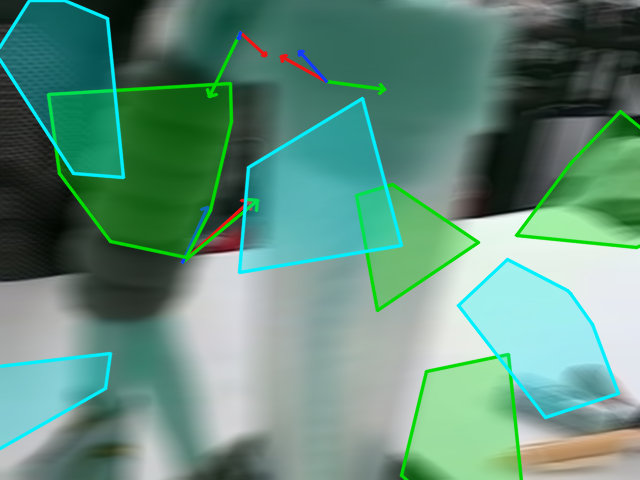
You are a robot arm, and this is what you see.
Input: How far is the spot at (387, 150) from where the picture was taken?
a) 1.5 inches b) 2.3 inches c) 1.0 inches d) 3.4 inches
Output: d) 3.4 inches
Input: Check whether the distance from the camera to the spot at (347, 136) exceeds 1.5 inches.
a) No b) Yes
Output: b) Yes
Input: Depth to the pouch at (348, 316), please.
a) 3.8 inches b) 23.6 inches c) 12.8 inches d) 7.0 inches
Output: a) 3.8 inches
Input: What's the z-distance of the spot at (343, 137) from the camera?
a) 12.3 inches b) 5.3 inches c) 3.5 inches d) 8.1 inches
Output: c) 3.5 inches
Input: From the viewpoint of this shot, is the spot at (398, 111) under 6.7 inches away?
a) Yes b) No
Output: a) Yes
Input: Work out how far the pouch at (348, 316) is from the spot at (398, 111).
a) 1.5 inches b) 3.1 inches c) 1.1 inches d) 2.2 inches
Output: c) 1.1 inches
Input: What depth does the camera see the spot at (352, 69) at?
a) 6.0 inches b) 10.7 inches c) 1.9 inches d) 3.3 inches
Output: d) 3.3 inches
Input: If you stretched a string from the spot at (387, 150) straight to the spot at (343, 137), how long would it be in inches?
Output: 0.2 inches
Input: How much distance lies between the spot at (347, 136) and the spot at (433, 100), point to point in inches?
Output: 0.4 inches
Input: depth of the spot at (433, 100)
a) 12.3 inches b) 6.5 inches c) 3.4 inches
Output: c) 3.4 inches
